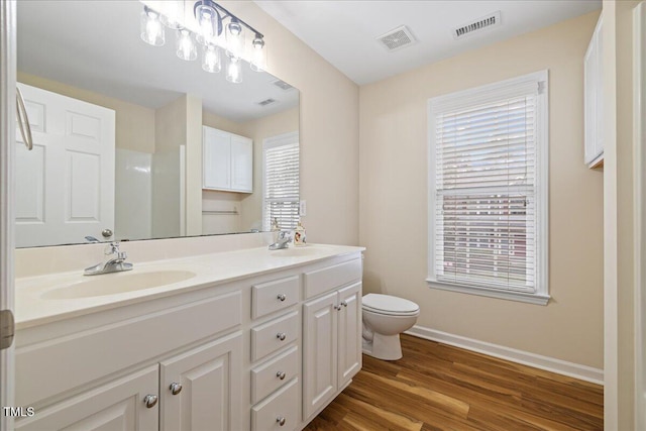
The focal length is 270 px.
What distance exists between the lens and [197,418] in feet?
2.94

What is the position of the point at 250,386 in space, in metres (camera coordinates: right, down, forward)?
(-0.28, 0.67, 1.08)

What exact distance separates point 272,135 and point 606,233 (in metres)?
1.94

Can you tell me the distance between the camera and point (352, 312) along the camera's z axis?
5.62 feet

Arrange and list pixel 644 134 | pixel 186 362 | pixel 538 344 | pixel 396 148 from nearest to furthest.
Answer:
pixel 186 362
pixel 644 134
pixel 538 344
pixel 396 148

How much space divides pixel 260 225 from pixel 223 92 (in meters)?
0.87

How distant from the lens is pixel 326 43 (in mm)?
2213

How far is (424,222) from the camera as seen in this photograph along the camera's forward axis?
8.21 ft

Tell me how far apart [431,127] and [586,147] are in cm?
107

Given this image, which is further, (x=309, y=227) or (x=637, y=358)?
(x=309, y=227)

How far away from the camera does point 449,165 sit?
7.84 ft

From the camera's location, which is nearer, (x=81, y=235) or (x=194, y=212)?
(x=81, y=235)

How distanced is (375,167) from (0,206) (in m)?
2.64

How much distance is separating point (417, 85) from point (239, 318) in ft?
8.25

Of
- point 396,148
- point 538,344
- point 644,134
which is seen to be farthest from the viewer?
point 396,148

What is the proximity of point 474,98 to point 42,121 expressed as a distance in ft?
8.87

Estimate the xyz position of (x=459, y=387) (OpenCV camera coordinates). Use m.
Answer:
(0.90, 1.13, 1.80)

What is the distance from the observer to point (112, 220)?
3.92 feet

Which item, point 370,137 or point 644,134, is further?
point 370,137

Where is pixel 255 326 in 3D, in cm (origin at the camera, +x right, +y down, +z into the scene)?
(-27, 45, 110)

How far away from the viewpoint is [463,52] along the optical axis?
7.61 ft

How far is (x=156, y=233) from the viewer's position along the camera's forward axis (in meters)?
1.34

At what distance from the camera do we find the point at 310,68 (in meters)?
2.27
